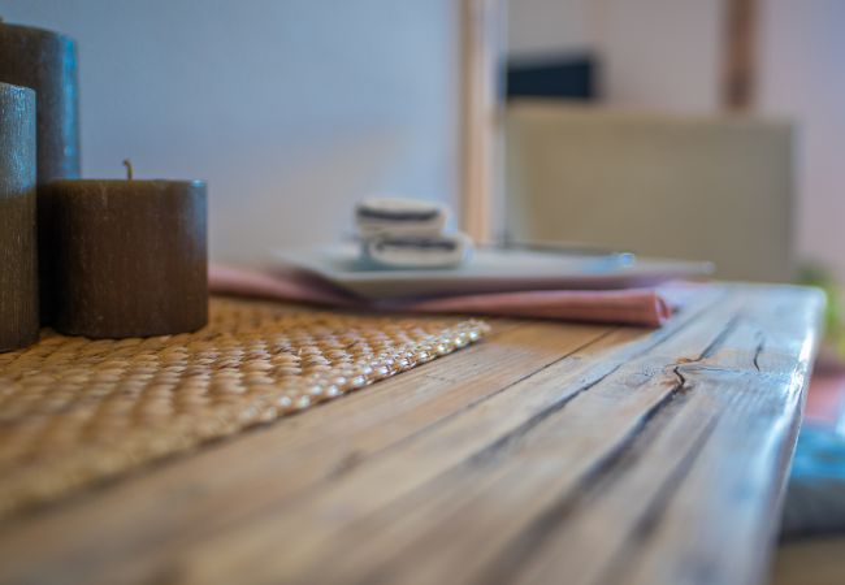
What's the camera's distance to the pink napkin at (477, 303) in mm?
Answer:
830 mm
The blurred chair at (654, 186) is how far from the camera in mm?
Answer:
1528 mm
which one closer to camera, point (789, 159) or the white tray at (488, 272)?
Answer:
the white tray at (488, 272)
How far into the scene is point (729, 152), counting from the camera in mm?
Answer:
1505 mm
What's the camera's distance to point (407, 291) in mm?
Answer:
847 mm
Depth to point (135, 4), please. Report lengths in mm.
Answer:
930 mm
